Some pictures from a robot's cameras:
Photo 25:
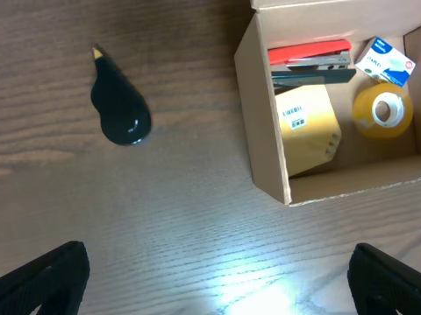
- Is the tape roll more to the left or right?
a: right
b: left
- a
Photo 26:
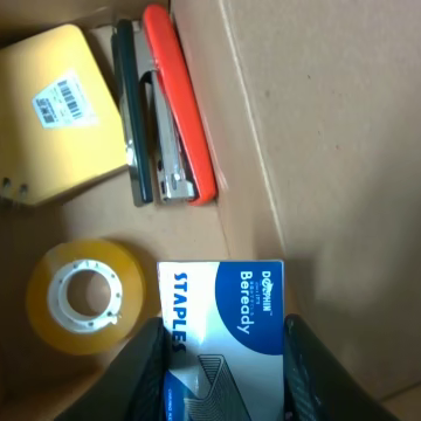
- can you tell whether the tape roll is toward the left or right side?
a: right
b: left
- b
